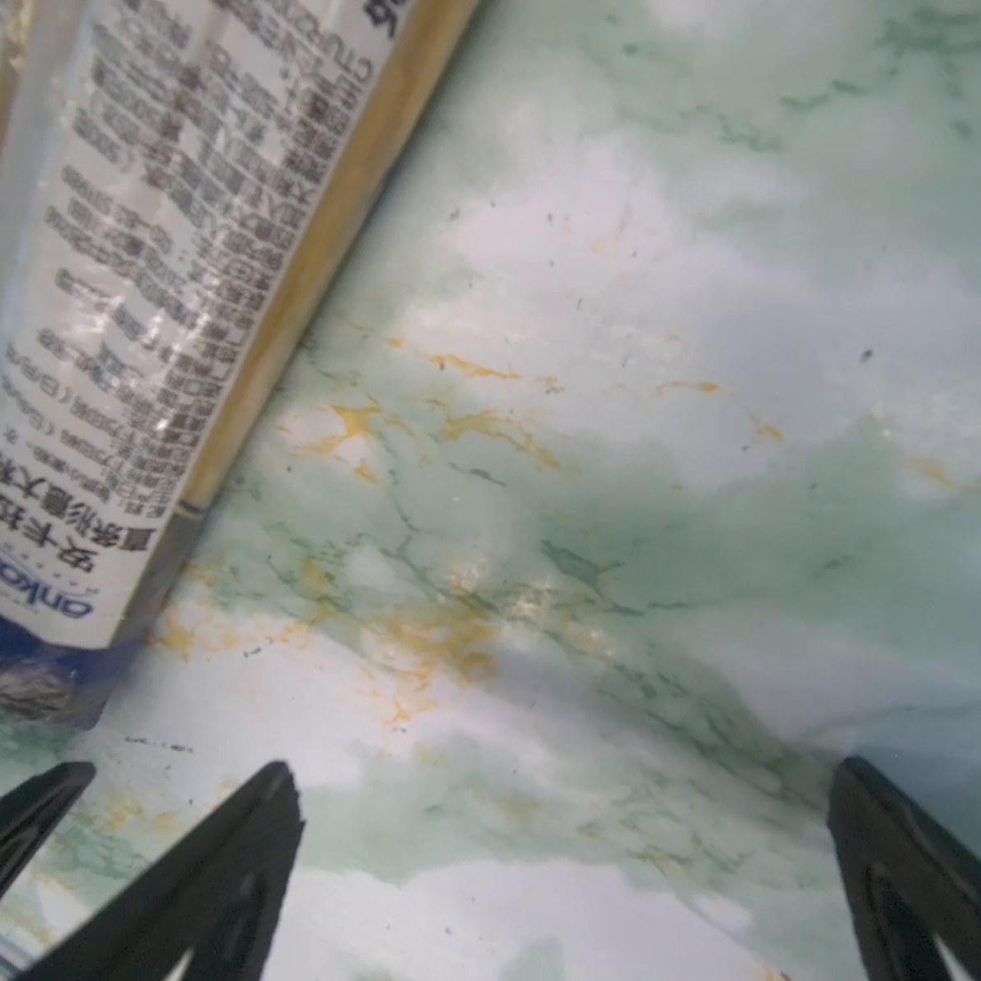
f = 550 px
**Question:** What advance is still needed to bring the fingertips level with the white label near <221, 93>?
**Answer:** 33 mm

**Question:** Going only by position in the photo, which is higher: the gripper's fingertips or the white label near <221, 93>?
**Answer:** the white label near <221, 93>

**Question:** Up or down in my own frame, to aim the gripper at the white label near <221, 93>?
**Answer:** up

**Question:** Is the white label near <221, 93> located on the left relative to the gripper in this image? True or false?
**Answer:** true

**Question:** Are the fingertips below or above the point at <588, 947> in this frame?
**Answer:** above

